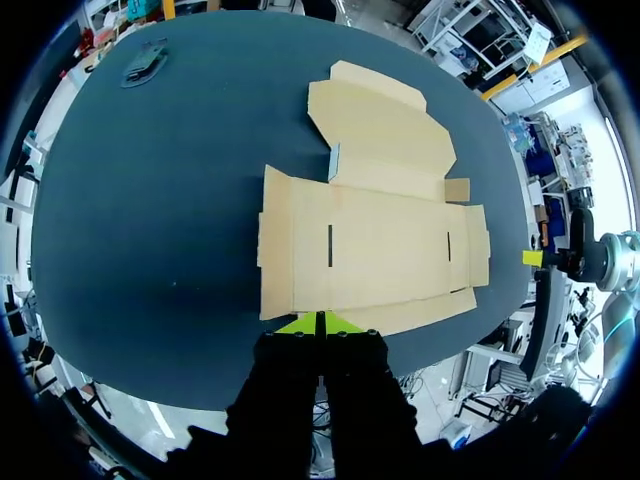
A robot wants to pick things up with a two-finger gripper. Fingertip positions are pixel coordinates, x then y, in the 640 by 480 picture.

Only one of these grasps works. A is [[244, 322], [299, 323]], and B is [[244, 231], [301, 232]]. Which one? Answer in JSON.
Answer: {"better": "B", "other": "slips"}

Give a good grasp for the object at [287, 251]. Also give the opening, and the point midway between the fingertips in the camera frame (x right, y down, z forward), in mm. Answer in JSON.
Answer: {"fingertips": [[235, 244], [308, 243]], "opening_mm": 68, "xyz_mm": [-45, 9, 191]}

